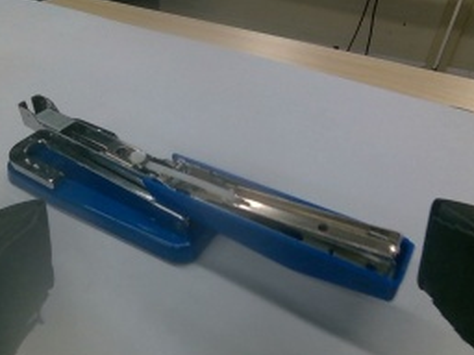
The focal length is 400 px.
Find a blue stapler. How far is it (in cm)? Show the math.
Location: (162, 202)
Edge pixels: (184, 261), (219, 171)
Apparent size = √((219 - 184)² + (261 - 171)²) = 97 px
Physical size ≈ 4.4 cm
Depth = focal length · physical size / apparent size = 400 · 4.4 / 97 = 18.1 cm
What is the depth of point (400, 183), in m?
0.224
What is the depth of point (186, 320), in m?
0.167
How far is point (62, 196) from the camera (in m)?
0.212
